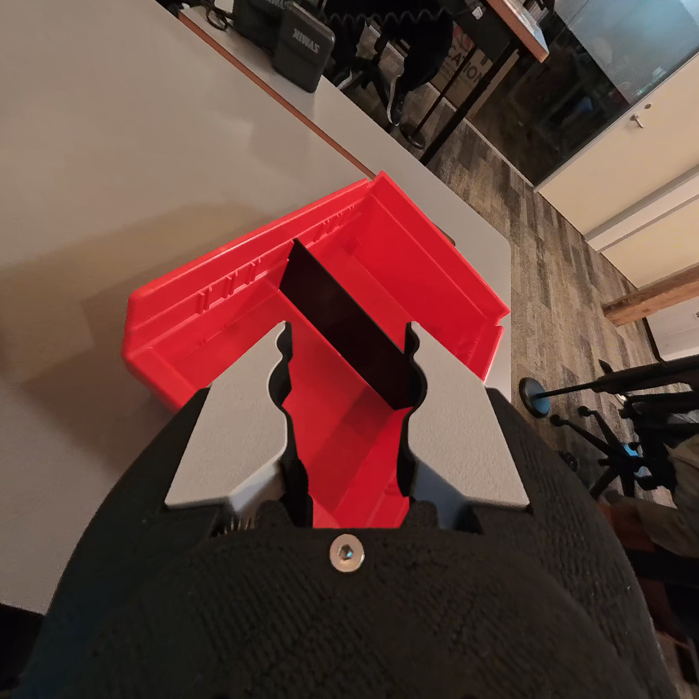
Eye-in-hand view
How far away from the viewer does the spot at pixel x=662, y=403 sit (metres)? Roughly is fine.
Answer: Roughly 1.45 metres.
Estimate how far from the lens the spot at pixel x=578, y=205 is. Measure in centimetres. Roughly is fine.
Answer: Somewhere near 344 centimetres.
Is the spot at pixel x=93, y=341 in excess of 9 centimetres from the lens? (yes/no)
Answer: Yes.
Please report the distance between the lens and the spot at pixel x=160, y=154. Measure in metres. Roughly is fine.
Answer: It's about 0.31 metres away.
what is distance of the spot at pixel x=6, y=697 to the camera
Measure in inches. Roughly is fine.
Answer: I'd say 6 inches.
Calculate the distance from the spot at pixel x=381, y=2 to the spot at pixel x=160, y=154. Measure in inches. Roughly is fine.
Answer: The distance is about 63 inches.
